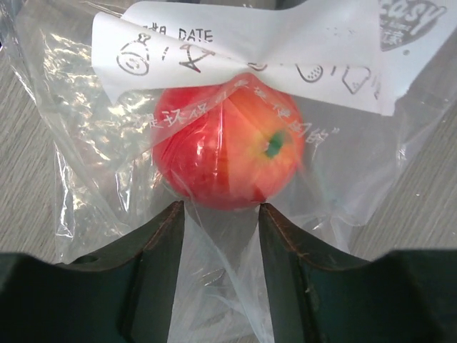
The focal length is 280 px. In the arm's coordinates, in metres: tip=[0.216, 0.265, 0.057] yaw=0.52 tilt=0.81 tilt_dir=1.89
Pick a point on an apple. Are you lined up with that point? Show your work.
Apple: pixel (232, 157)
Where the gripper would land if it went straight down: (220, 208)
Error right in the image ≈ -0.001 m
Error up in the image ≈ 0.028 m
Image right, in the arm's axes = (cos(yaw), sin(yaw)) = (cos(0.52), sin(0.52)) = (0.868, 0.497)
Image up, in the arm's axes = (-sin(yaw), cos(yaw)) = (-0.497, 0.868)
Move = error right × image right + error up × image up = -0.001 × (0.868, 0.497) + 0.028 × (-0.497, 0.868) = (-0.015, 0.024) m
Target = tip + move = (0.216, 0.265) + (-0.015, 0.024) = (0.201, 0.289) m
Distance to move = √((-0.015)² + 0.024²) = 0.028 m
Lined up (within 0.02 m)? 0.028 ≥ 0.02, so no
